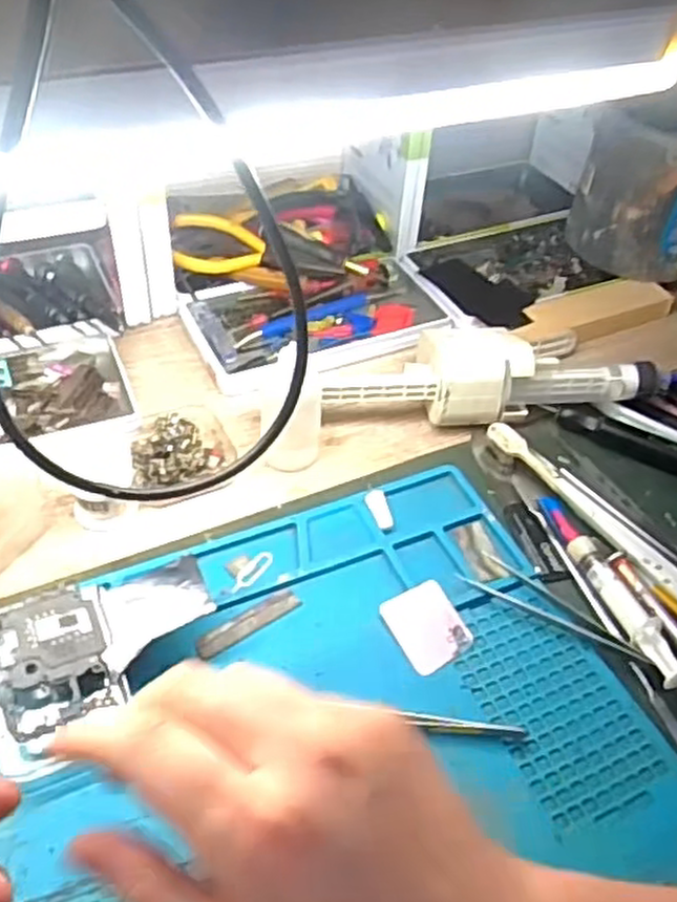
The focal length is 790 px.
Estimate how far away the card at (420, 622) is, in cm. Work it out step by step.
Edges: (403, 591), (450, 662)
Physical size across the view ≈ 4.3 cm
Size in the image = √((450 − 403)² + (662 − 591)²) = 85 px
Depth = focal length × physical size ÷ size in the image = 790 × 4.3 ÷ 85 = 40.0 cm
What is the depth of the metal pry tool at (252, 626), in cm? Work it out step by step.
Edges: (197, 654), (296, 595)
Physical size across the view ≈ 5.8 cm
Size in the image = √((296 − 197)² + (654 − 595)²) = 115 px
Depth = focal length × physical size ÷ size in the image = 790 × 5.8 ÷ 115 = 39.8 cm
